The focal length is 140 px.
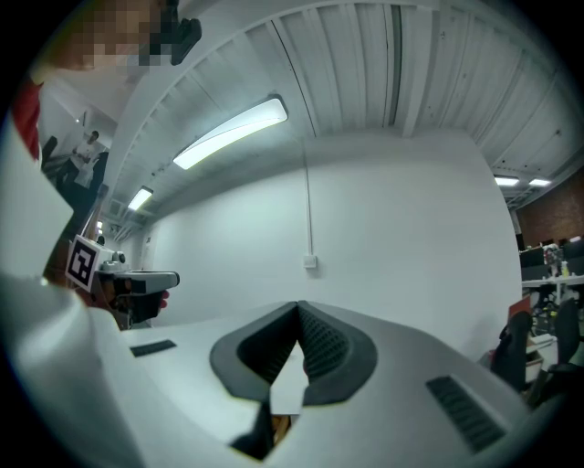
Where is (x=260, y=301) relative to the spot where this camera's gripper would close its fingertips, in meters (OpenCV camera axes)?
(-0.289, 0.523, 0.939)

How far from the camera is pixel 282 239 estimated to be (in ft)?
3.71

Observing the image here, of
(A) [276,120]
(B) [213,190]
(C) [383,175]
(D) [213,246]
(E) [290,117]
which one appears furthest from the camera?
(B) [213,190]

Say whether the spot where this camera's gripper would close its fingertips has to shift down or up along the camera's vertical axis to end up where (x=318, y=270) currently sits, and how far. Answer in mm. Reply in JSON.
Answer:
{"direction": "down", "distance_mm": 228}

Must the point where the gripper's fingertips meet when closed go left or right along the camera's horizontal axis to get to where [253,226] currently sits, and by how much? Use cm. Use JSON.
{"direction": "left", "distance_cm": 40.2}

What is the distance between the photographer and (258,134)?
1.28 m

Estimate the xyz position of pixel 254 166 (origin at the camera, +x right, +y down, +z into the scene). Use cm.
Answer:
(-50.2, -76.8, 151.1)

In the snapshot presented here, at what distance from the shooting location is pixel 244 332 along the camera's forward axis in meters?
0.06

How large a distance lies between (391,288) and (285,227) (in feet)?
3.02

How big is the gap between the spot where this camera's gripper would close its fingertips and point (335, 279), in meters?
0.90

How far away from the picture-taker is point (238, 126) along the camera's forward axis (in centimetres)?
80.9

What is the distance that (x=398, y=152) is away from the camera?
993mm

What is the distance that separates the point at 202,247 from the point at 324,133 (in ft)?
6.26

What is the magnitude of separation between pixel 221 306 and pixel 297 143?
1887mm

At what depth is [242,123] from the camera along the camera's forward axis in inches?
31.10

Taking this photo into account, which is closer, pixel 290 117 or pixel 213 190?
pixel 290 117

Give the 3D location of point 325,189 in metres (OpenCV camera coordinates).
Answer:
(0.245, -0.352, 1.122)

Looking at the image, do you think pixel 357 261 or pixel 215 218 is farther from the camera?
pixel 215 218

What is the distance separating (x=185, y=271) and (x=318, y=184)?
1.91 meters

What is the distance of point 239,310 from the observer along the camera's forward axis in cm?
108.2

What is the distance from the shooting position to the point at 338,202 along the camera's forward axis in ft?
3.47

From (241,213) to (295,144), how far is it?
0.96m

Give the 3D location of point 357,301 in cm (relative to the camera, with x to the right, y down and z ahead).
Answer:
(41.1, 47.2, 82.7)

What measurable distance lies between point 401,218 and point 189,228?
2.42m

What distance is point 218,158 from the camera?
1544 mm

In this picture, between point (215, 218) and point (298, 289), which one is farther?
point (215, 218)

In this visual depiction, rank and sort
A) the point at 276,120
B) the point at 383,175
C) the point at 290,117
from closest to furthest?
the point at 276,120
the point at 383,175
the point at 290,117
